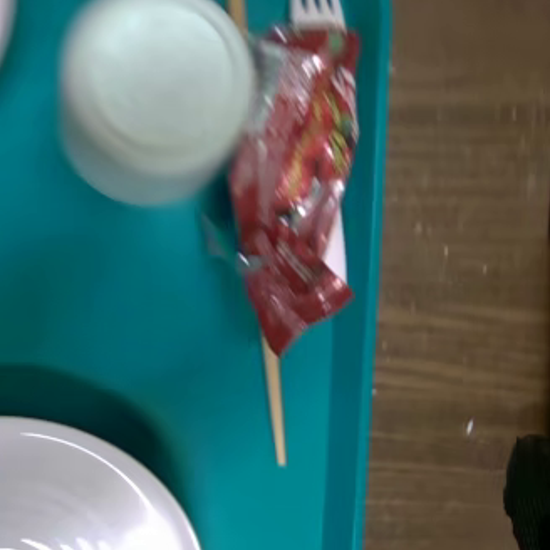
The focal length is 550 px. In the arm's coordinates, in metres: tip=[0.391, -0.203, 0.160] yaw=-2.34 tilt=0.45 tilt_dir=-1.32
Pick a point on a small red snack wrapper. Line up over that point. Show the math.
Small red snack wrapper: pixel (299, 145)
Where the gripper would land: (162, 309)
Offset right in the picture ≈ 0.054 m
Offset up in the picture ≈ 0.073 m
Picture right, in the arm's axes = (cos(yaw), sin(yaw)) = (cos(-2.34), sin(-2.34)) = (-0.696, -0.718)
Picture up, in the arm's axes = (-sin(yaw), cos(yaw)) = (0.718, -0.696)
Move = offset right × picture right + offset up × picture up = 0.054 × (-0.696, -0.718) + 0.073 × (0.718, -0.696) = (0.015, -0.090) m
Goal = tip + move = (0.391, -0.203) + (0.015, -0.090) = (0.406, -0.293) m
Distance to move = √(0.015² + (-0.090)²) = 0.091 m
Lined up before the move (within 0.02 m)? 0.091 ≥ 0.02, so no
